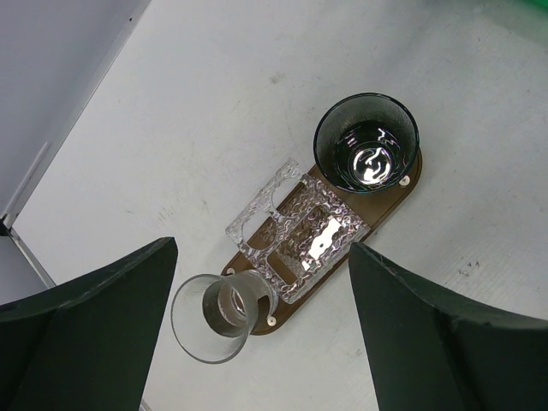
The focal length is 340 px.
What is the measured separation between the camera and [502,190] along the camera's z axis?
35.2cm

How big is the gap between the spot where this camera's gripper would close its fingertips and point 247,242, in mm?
187

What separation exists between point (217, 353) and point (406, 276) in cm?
26.5

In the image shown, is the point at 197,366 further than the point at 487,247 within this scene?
Yes

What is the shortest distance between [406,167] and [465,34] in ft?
0.74

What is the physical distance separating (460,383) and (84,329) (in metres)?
0.08

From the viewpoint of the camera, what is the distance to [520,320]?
2.59 inches

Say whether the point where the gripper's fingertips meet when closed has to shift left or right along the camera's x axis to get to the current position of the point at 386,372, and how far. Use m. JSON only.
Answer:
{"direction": "right", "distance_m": 0.039}

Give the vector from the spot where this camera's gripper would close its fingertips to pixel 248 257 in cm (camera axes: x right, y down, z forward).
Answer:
(-1.8, 3.0, 18.3)

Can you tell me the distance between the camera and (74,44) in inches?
20.53

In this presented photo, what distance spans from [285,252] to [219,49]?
12.67 inches

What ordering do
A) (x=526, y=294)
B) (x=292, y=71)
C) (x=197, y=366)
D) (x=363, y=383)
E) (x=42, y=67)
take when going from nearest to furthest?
(x=526, y=294) < (x=363, y=383) < (x=292, y=71) < (x=197, y=366) < (x=42, y=67)

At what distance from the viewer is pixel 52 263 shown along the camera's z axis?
56.9 centimetres

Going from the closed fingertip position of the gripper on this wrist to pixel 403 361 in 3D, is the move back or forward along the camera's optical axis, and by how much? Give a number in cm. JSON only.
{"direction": "back", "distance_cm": 6.3}

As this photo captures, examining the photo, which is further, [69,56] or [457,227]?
[69,56]

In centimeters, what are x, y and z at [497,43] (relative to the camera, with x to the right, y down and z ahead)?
(24.3, -17.9, 35.9)

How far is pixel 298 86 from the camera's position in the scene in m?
0.43

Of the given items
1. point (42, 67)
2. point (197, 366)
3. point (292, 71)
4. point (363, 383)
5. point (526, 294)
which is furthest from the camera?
point (42, 67)

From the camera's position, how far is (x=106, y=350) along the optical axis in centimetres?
9.0

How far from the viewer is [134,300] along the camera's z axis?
0.354 feet

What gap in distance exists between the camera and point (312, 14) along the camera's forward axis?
0.43 metres

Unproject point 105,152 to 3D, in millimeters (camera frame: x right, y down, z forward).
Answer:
(-268, -91, 539)

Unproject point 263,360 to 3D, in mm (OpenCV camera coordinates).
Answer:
(-12, 196, 435)

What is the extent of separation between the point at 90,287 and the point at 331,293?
0.35 metres

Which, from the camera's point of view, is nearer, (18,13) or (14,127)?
(18,13)

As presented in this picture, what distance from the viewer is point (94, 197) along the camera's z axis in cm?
54.3
